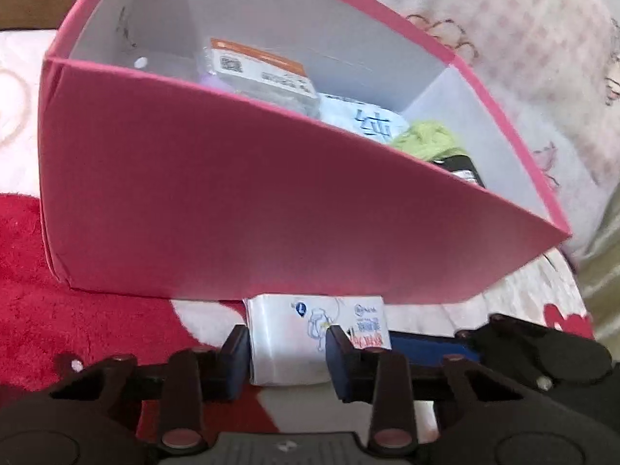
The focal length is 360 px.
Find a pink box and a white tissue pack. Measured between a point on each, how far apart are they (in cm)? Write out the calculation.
Pink box: pixel (260, 206), depth ≈ 10.3 cm
White tissue pack: pixel (310, 337), depth ≈ 15.8 cm
Difference in the image plane ≈ 5.5 cm
Depth difference = 15.8 - 10.3 = 5.5 cm
Total distance = √(difference in the image plane² + depth difference²) = √(5.5² + 5.5²) = 7.8 cm
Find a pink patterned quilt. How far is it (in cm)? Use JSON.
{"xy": [546, 61], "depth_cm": 28.8}
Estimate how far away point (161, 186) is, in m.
0.088
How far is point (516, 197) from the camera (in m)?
0.226
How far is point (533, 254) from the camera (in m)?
0.191
